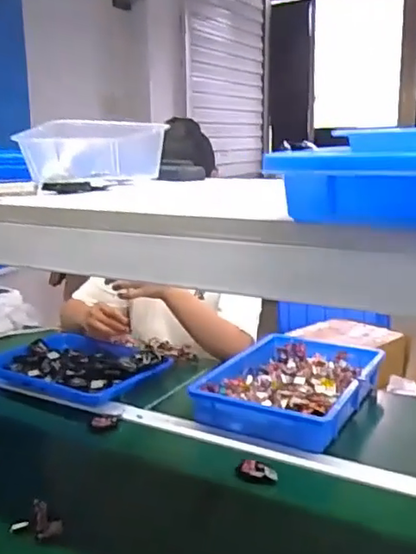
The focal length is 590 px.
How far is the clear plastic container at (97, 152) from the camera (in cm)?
70.4
